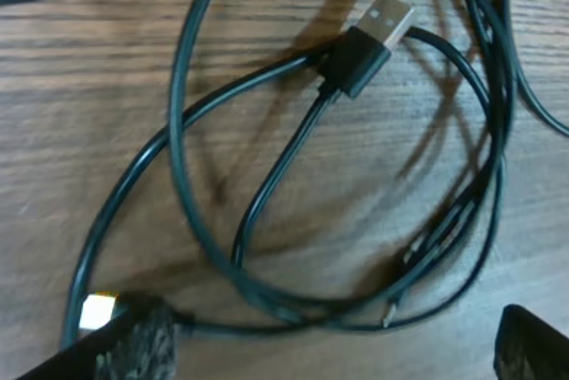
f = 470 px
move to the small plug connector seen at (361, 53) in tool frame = 0.2 inches right, 1.6 inches up and 2.2 inches forward
